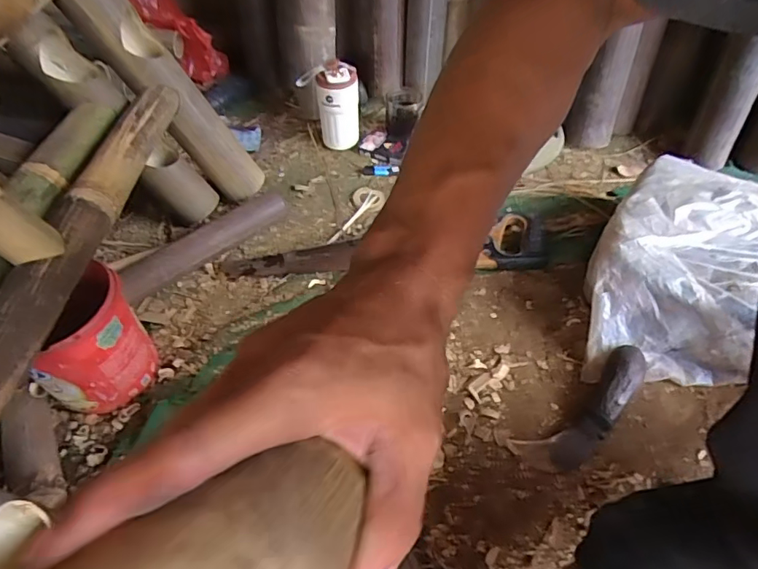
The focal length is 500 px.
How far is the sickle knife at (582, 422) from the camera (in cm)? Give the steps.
Edges: (523, 460), (644, 358)
Actual size across the line of sight: about 19.6 cm
Size in pixels = sqrt((644 - 523)^2 + (460 - 358)^2) = 158 px
Distance from the camera = focal length * actual size / size in pixels = 500 * 19.6 / 158 = 62.0 cm
